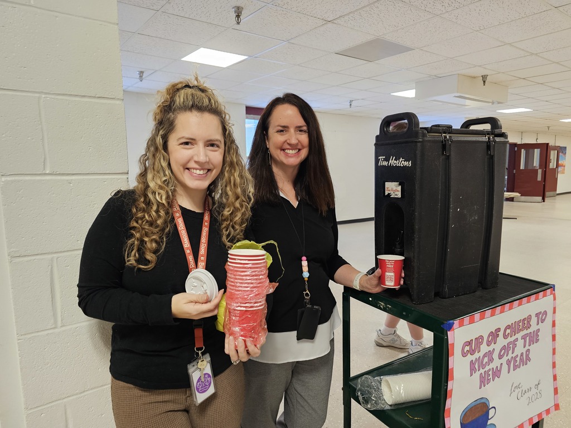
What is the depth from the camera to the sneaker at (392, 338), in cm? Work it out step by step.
Opposite edges: (374, 338), (409, 343)
Real span across the line of sight ≈ 27.3 cm
Span in pixels = √((409 - 374)² + (343 - 338)²) = 35 px
Focal length ≈ 380 px
Distance = focal length × real span / span in pixels = 380 × 27.3 / 35 = 296.4 cm
